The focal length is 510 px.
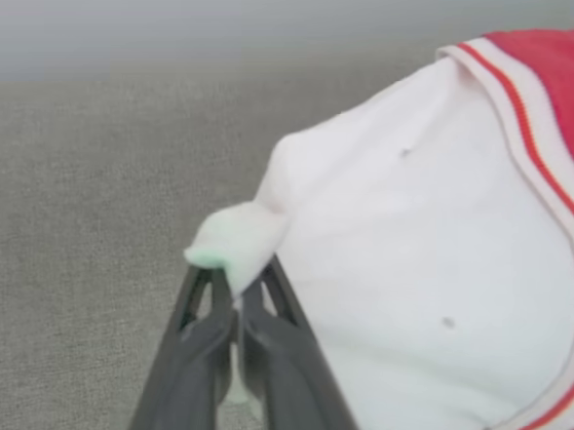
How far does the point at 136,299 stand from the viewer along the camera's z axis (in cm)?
29.3

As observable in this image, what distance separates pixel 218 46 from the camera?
48.3 cm

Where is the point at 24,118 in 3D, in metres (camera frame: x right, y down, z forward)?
(-0.182, -0.066, 0.331)

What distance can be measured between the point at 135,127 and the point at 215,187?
0.07 meters

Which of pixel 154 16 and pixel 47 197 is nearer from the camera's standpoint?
pixel 47 197

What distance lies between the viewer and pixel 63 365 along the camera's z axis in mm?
276

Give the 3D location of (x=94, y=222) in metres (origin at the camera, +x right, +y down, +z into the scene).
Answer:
(-0.119, 0.005, 0.306)

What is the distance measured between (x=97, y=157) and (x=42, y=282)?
0.285ft

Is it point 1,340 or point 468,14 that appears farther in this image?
point 468,14

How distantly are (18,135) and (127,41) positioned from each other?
0.599ft

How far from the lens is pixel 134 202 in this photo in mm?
314

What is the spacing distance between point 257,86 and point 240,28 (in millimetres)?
131

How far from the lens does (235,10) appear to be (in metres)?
0.45

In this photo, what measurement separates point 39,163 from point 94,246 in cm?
7.2

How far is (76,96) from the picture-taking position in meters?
0.34

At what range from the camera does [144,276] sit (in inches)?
11.72

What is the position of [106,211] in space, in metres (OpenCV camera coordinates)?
(-0.114, -0.001, 0.310)

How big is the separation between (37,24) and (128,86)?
0.15m

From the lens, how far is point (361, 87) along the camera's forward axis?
14.27 inches

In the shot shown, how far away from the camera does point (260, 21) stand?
1.504 feet
